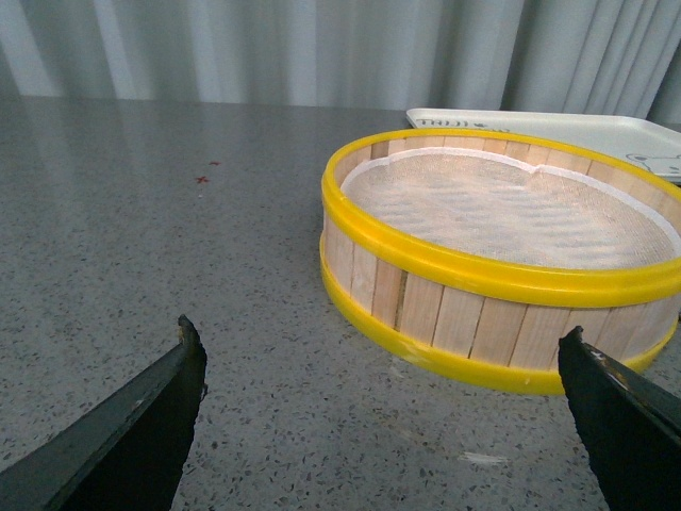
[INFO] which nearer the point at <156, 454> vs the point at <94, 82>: The point at <156, 454>
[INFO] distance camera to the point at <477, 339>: 19.1 cm
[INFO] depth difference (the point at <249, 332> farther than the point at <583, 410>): 14.0 cm
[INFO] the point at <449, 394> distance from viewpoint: 19.8 cm
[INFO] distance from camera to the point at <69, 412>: 18.1 cm
